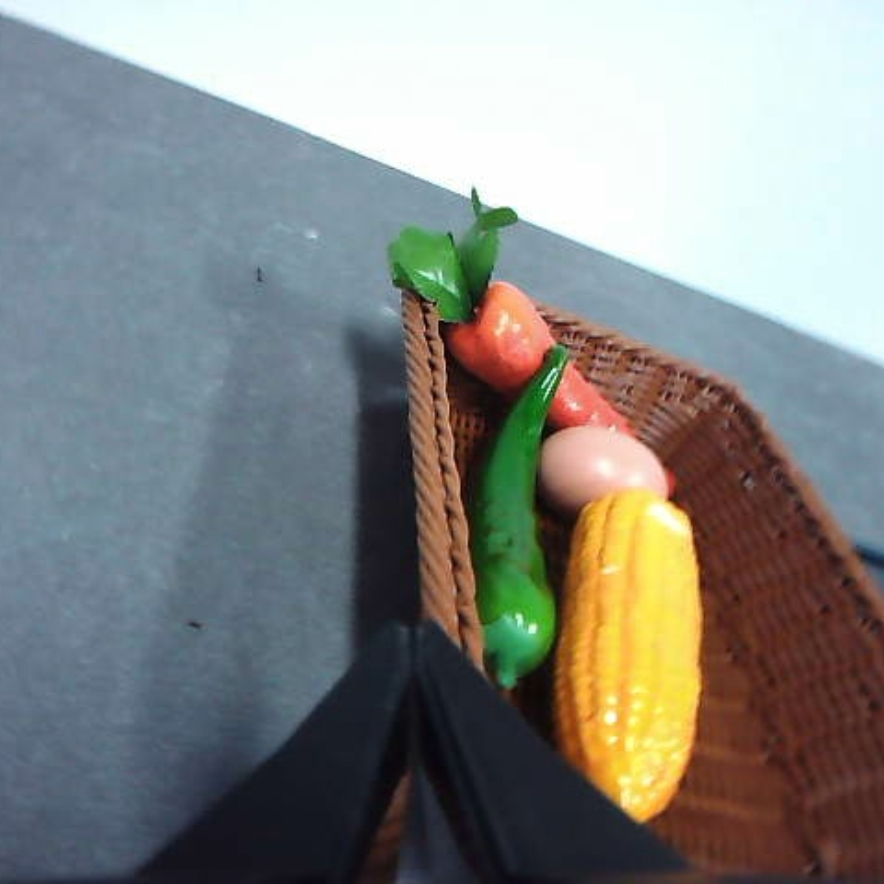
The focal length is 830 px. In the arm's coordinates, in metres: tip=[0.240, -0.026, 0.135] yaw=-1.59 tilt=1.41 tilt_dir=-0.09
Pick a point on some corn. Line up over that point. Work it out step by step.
Corn: pixel (630, 649)
Spot straight below the gripper: below the picture
Gap right in the picture ~ 0.096 m
Gap up in the picture ~ 0.094 m
Picture right, in the arm's axes = (cos(yaw), sin(yaw)) = (cos(-1.59), sin(-1.59)) = (-0.019, -1.000)
Picture up, in the arm's axes = (-sin(yaw), cos(yaw)) = (1.000, -0.019)
Move = gap right * picture right + gap up * picture up = 0.096 * (-0.019, -1.000) + 0.094 * (1.000, -0.019) = (0.092, -0.098) m
Goal = tip + move = (0.240, -0.026) + (0.092, -0.098) = (0.332, -0.124) m
Distance to move = sqrt(0.092**2 + (-0.098)**2) = 0.134 m
Lined up before the move (within 0.02 m)? 0.134 >= 0.02, so no
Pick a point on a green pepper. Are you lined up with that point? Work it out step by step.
Green pepper: pixel (511, 535)
Spot straight below the gripper: below the picture
Gap right in the picture ~ 0.068 m
Gap up in the picture ~ 0.149 m
Picture right, in the arm's axes = (cos(yaw), sin(yaw)) = (cos(-1.59), sin(-1.59)) = (-0.019, -1.000)
Picture up, in the arm's axes = (-sin(yaw), cos(yaw)) = (1.000, -0.019)
Move = gap right * picture right + gap up * picture up = 0.068 * (-0.019, -1.000) + 0.149 * (1.000, -0.019) = (0.148, -0.071) m
Goal = tip + move = (0.240, -0.026) + (0.148, -0.071) = (0.388, -0.097) m
Distance to move = sqrt(0.148**2 + (-0.071)**2) = 0.164 m
Lined up (within 0.02 m)? 0.164 >= 0.02, so no
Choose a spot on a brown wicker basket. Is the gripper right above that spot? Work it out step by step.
Brown wicker basket: pixel (814, 610)
Spot straight below the gripper: below the picture
Gap right in the picture ~ 0.203 m
Gap up in the picture ~ 0.165 m
Picture right, in the arm's axes = (cos(yaw), sin(yaw)) = (cos(-1.59), sin(-1.59)) = (-0.019, -1.000)
Picture up, in the arm's axes = (-sin(yaw), cos(yaw)) = (1.000, -0.019)
Move = gap right * picture right + gap up * picture up = 0.203 * (-0.019, -1.000) + 0.165 * (1.000, -0.019) = (0.161, -0.206) m
Goal = tip + move = (0.240, -0.026) + (0.161, -0.206) = (0.401, -0.232) m
Distance to move = sqrt(0.161**2 + (-0.206)**2) = 0.261 m
Lined up (within 0.02 m)? 0.261 >= 0.02, so no
